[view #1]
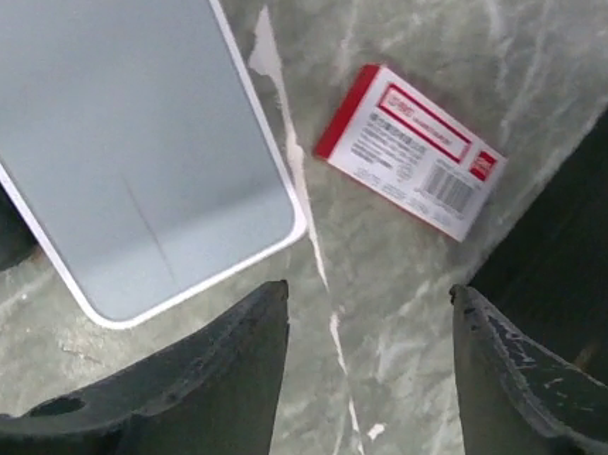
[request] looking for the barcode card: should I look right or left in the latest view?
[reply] Right
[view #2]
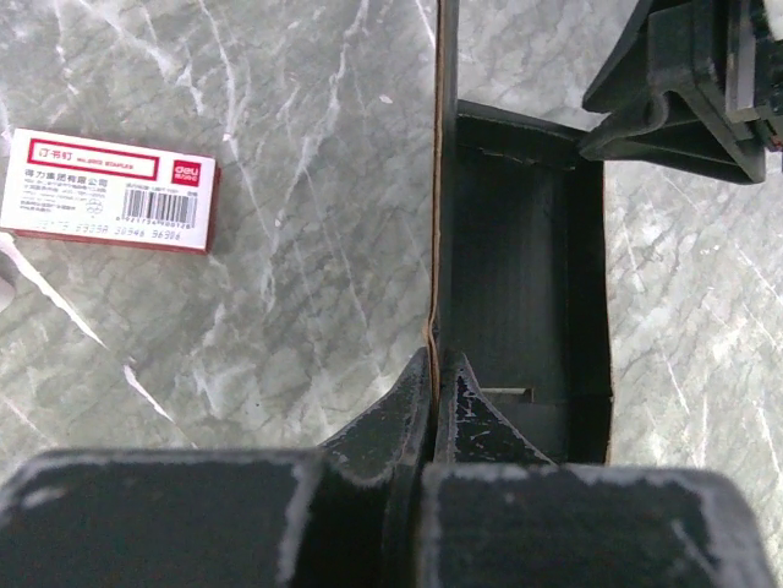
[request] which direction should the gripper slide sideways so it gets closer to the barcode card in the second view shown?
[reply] Left
